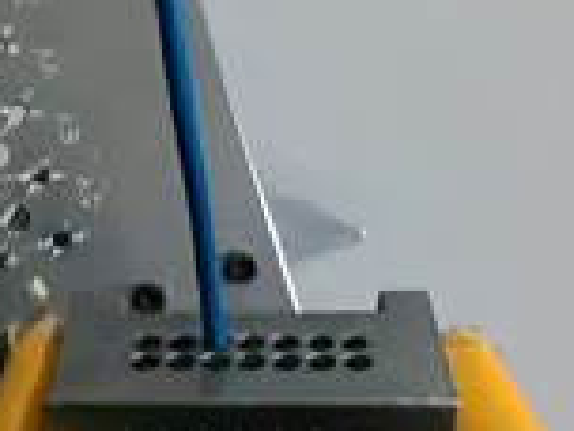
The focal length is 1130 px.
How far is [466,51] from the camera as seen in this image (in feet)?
1.276

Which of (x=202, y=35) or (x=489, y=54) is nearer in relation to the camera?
(x=202, y=35)

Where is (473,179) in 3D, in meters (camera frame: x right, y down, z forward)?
(0.064, -0.012, 0.395)

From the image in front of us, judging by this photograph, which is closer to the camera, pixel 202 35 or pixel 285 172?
pixel 202 35

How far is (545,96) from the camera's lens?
0.399 m

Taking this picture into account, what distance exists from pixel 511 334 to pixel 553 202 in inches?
1.91

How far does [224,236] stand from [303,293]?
4.9 centimetres

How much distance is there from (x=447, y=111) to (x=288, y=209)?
6.5 cm

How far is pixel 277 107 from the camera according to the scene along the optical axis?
0.374m

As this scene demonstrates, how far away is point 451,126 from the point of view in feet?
1.281

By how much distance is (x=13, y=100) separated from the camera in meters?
0.328

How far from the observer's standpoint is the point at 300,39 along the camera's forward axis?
37.2 cm

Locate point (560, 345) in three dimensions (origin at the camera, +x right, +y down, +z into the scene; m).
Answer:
(0.097, 0.046, 0.409)

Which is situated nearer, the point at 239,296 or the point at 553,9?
the point at 239,296

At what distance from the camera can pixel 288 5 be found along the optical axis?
369 millimetres

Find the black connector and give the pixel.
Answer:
(251,357)

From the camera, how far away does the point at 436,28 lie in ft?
1.264

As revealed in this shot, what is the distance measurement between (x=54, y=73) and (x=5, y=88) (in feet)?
0.049
